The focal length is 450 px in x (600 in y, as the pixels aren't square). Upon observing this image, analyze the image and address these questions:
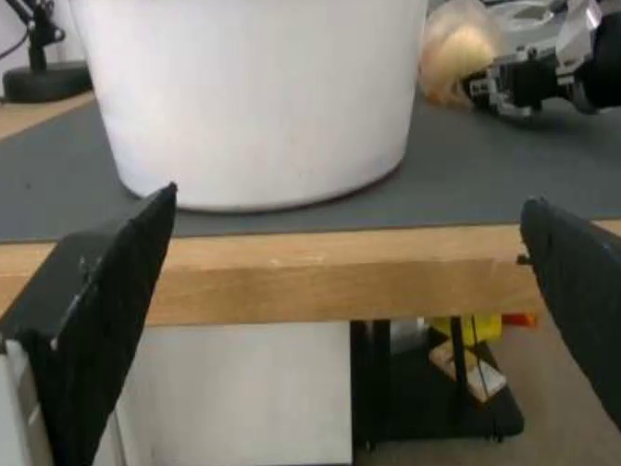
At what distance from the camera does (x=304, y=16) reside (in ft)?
0.64

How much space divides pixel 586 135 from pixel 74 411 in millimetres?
354

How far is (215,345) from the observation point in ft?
3.36

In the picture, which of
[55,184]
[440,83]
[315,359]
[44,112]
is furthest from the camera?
[315,359]

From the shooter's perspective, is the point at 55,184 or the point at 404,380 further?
the point at 404,380

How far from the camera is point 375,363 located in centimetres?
123.9

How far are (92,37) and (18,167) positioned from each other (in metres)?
0.16

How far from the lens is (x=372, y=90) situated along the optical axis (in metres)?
0.23

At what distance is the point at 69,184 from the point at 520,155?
0.30 m

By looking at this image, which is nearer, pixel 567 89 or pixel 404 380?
pixel 567 89

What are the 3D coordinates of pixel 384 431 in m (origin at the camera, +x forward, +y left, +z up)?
(1.160, -0.190, -0.380)

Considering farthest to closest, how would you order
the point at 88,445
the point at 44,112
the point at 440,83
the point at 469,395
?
the point at 469,395 > the point at 44,112 > the point at 440,83 > the point at 88,445

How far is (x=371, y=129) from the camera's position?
9.40 inches

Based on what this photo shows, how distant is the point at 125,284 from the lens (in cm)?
10.0

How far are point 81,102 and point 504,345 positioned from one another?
4.520 feet

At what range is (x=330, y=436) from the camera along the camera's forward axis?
108.4cm

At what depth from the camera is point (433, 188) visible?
0.840 feet

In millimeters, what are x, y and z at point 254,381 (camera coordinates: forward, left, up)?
(1049, 128, -256)

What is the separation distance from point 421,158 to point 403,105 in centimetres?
5.1

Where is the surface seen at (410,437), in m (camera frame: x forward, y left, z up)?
(1.169, -0.259, -0.396)

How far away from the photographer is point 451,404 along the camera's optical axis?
3.974 ft

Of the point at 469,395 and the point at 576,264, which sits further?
the point at 469,395

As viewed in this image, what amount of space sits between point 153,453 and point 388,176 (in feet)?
3.41
